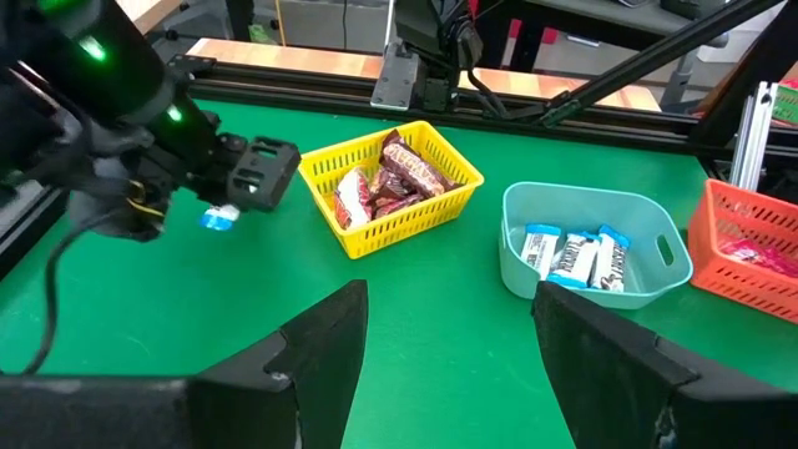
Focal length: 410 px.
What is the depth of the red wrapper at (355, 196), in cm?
41.0
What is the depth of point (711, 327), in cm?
36.1
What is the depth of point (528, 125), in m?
0.525
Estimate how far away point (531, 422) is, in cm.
29.7
